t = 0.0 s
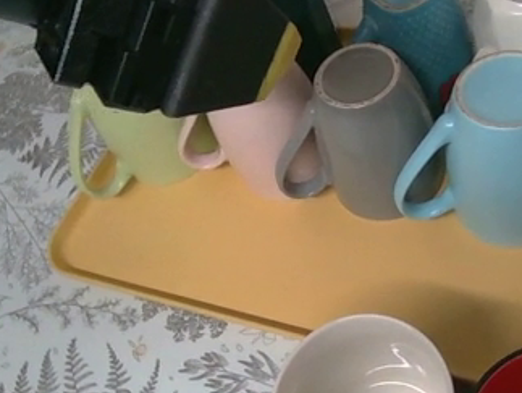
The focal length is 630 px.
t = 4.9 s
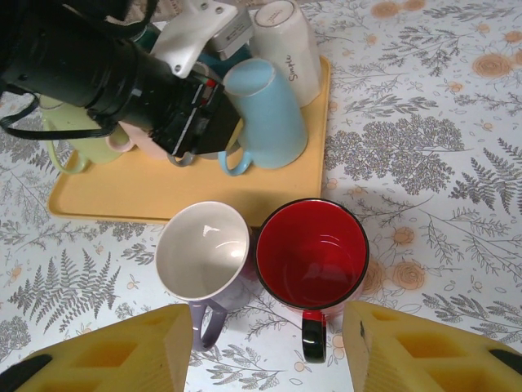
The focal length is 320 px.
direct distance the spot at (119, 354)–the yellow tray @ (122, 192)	39.6 centimeters
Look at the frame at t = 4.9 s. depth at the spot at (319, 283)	30.6 centimeters
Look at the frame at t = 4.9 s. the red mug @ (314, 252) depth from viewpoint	32.1 centimeters
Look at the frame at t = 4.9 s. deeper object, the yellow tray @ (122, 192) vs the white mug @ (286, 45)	the yellow tray
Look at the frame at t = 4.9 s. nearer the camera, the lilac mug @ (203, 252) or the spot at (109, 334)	the spot at (109, 334)
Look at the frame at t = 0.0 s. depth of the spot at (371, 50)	37.7 centimeters
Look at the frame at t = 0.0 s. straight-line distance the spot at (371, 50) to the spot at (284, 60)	13.8 centimeters
